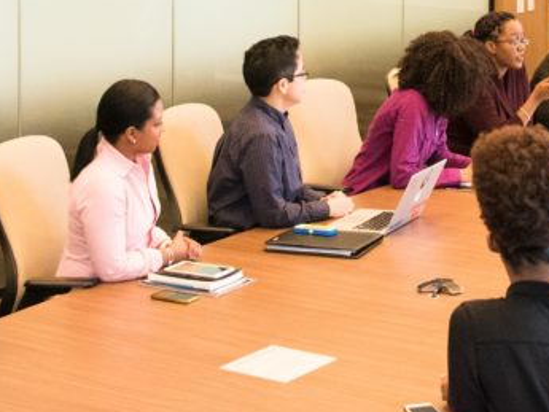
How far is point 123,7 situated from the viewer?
24.4 feet

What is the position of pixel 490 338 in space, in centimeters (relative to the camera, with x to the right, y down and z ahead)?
(40, 25, 295)

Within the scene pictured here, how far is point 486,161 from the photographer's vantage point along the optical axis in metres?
3.15

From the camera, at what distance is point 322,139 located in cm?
648

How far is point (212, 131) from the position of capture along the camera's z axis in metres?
5.91

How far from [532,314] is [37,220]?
7.85ft

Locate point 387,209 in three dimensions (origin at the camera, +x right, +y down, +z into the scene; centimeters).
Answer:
(38, 1, 548)

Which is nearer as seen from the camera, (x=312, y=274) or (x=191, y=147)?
(x=312, y=274)

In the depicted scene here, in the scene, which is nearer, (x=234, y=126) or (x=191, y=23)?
(x=234, y=126)

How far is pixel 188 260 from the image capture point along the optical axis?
477 cm

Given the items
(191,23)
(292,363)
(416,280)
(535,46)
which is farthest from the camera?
(535,46)

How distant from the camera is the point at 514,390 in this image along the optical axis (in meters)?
2.94

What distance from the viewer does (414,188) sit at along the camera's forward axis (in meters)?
5.15

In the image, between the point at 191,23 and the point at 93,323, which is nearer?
the point at 93,323

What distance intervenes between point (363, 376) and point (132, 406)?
0.54 meters

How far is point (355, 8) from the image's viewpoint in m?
9.02

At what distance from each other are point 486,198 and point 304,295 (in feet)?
4.53

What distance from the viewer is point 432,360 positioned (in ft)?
12.5

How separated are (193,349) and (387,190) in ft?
6.52

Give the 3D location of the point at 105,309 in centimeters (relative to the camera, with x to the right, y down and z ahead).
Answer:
(-44, 27, 430)

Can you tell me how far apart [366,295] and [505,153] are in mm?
1350

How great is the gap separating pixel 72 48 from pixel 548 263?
450cm

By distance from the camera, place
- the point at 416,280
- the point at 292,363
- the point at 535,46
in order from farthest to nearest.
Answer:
the point at 535,46
the point at 416,280
the point at 292,363
